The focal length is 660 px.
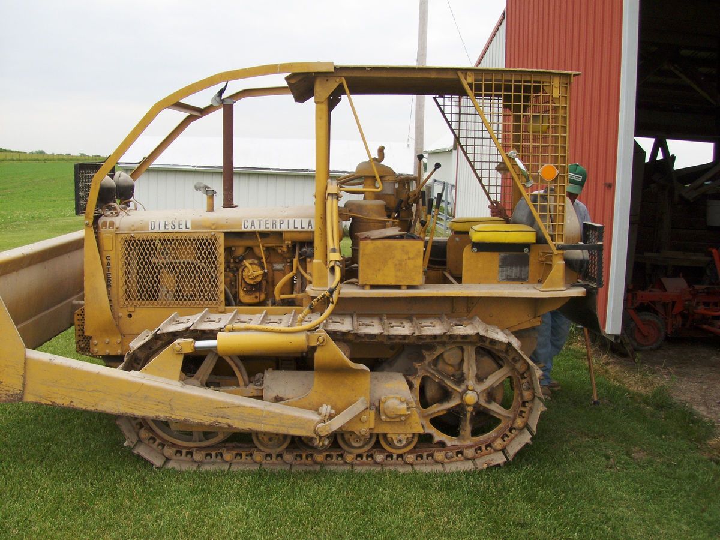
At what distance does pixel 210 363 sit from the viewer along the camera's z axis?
16.0 feet

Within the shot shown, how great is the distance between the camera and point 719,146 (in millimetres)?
12328

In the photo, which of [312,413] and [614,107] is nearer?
[312,413]

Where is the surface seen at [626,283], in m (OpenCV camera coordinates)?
(3.52, 0.18, 8.71)

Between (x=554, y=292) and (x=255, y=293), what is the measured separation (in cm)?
237

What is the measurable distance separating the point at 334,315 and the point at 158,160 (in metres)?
17.3

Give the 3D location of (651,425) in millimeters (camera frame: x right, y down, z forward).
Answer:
(2659, 1416, 6012)

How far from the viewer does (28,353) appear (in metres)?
4.45

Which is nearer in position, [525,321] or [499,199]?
[525,321]

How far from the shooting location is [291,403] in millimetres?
4742

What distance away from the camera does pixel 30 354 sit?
14.6ft

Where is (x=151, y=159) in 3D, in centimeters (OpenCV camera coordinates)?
(-183, -96, 577)

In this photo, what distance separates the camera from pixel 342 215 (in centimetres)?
543

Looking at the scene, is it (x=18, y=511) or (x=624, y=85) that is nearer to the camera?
(x=18, y=511)

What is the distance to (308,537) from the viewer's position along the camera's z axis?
4.02 meters

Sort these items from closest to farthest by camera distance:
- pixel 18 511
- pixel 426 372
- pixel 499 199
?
pixel 18 511, pixel 426 372, pixel 499 199

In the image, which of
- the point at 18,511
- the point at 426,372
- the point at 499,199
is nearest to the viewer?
the point at 18,511

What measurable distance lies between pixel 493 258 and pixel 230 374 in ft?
7.49

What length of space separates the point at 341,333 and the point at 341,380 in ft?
1.10

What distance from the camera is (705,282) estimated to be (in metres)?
9.31

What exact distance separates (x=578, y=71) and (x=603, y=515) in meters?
6.45

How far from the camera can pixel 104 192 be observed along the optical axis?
17.6ft

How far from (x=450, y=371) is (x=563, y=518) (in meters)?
1.32
